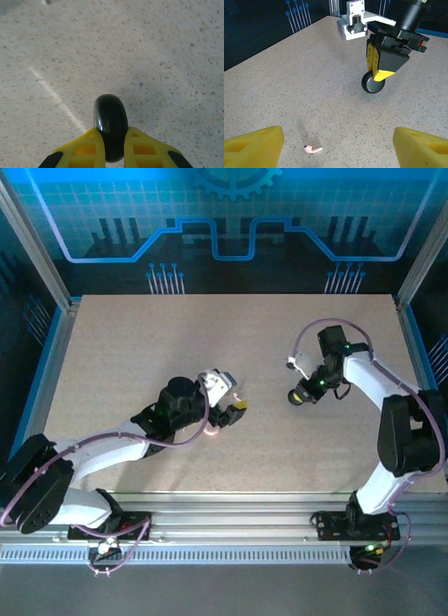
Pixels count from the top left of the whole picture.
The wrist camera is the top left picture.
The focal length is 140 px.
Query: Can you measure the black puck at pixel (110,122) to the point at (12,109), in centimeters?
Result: Just about 16 cm.
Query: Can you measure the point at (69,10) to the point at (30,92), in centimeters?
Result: Just about 11 cm.
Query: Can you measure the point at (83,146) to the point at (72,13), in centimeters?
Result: Just about 15 cm.
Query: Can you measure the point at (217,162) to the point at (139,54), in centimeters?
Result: Just about 14 cm.
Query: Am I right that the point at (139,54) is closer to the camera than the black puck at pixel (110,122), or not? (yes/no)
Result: no
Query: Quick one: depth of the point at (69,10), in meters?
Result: Somewhere near 0.16 m.
